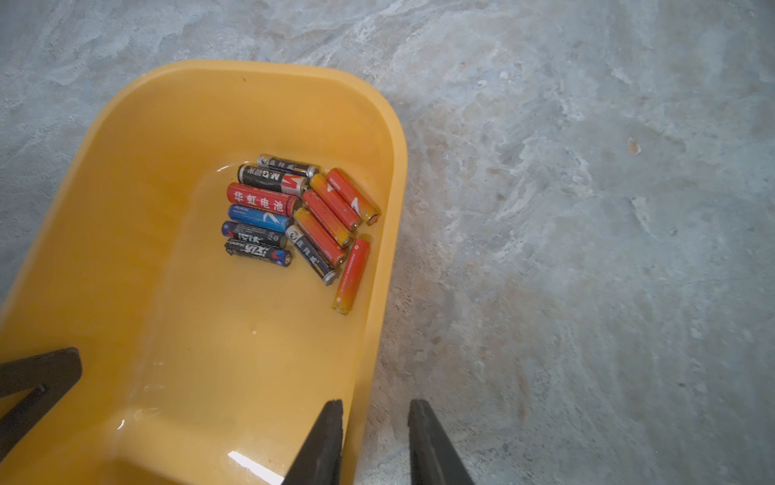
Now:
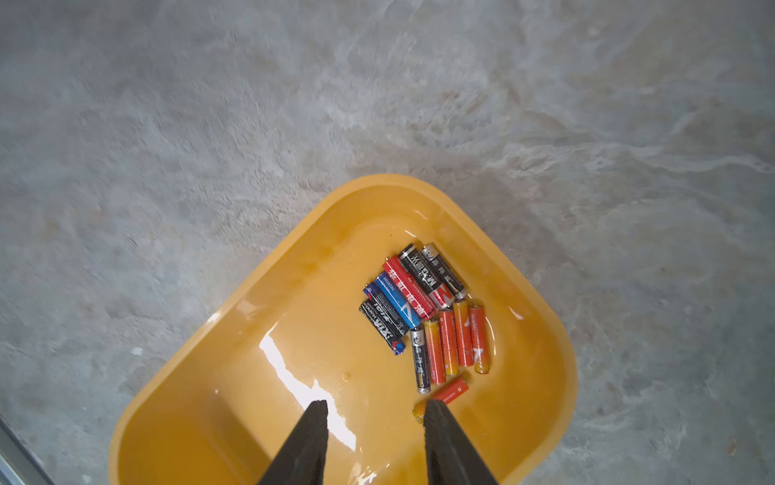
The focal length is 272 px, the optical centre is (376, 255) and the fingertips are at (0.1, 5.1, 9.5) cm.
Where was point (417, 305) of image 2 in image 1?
[274, 203]
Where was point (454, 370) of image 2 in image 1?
[343, 235]
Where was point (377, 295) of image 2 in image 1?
[236, 226]
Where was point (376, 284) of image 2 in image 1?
[230, 218]
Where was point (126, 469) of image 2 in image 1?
out of view
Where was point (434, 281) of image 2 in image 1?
[278, 174]
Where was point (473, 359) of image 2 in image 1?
[355, 214]
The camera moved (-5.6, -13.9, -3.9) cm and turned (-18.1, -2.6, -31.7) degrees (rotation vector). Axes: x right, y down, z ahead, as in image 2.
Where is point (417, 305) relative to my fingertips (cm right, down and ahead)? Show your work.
Match in image 1: (274, 203)
Lens distortion: small
Without the rotation = (274, 203) rotated by (18.1, 2.6, 31.7) degrees = (347, 59)
Disparity in y = 59 - 305 = -246 px
Pixels from centre = 59 - 255 = -196 px
Depth = (focal length * move down - pixels from centre * move ahead) / disparity = (272 * (-13.9) - (-196) * (-3.9)) / (-246) = (-3780.8 - 764.4) / (-246) = -4545.2 / (-246) = 18.5 cm
Right of the camera: about 2.8 cm
Down from the camera: about 3.2 cm
Offset = (right, down, depth) - fingertips = (2.8, 3.2, 18.5) - (0.1, 5.1, 9.5) = (2.7, -1.9, 9.0) cm
Is that point where the fingertips would close? no
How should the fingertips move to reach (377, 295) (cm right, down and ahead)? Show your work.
Match in image 1: (236, 226)
Lens distortion: small
Without the rotation = (236, 226) rotated by (18.1, 2.6, 31.7) degrees = (298, 61)
Disparity in y = 61 - 295 = -234 px
Pixels from centre = 61 - 255 = -194 px
Depth = (focal length * move down - pixels from centre * move ahead) / disparity = (272 * (-13.9) - (-194) * (-3.9)) / (-234) = (-3780.8 - 756.6) / (-234) = -4537.4 / (-234) = 19.4 cm
Right of the camera: about 0.1 cm
Down from the camera: about 2.6 cm
Offset = (right, down, depth) - fingertips = (0.1, 2.6, 19.4) - (0.1, 5.1, 9.5) = (0.0, -2.5, 9.9) cm
Is that point where the fingertips would close? no
